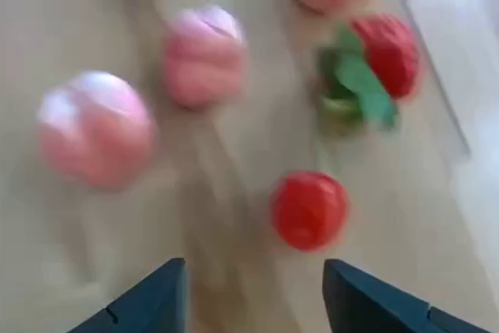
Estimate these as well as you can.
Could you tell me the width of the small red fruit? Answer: around 0.025 m
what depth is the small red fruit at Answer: around 0.117 m
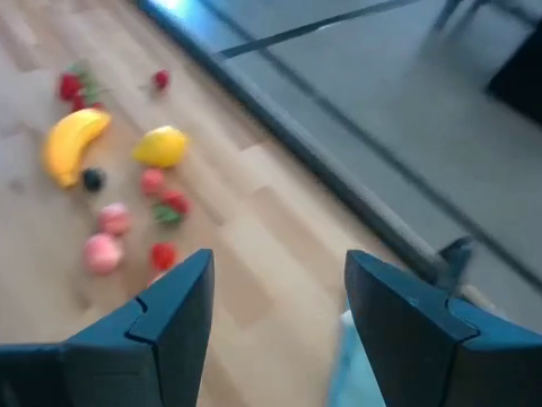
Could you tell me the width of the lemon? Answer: around 0.046 m
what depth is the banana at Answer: around 0.378 m
